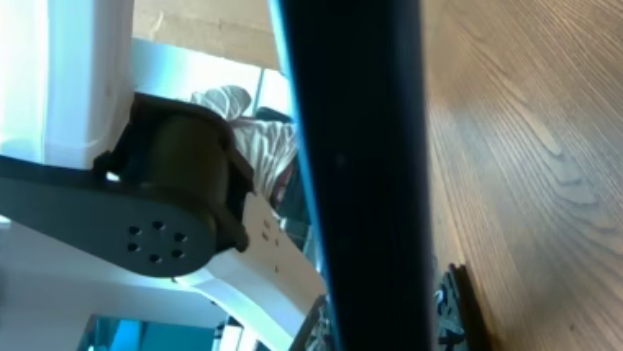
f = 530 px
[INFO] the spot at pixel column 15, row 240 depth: 5340 millimeters
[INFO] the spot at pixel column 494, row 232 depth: 571 millimeters
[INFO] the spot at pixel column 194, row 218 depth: 293 millimeters
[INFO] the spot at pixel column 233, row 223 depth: 319 millimeters
